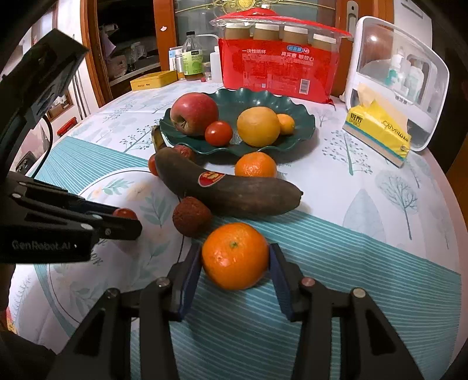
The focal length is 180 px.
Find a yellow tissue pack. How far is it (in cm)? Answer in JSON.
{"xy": [368, 122], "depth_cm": 22.2}
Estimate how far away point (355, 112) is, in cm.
23.4
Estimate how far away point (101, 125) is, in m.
0.330
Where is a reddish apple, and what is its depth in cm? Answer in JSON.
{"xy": [194, 111], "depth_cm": 19.7}
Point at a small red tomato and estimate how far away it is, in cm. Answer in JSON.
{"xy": [218, 134], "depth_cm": 20.5}
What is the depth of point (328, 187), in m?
0.180
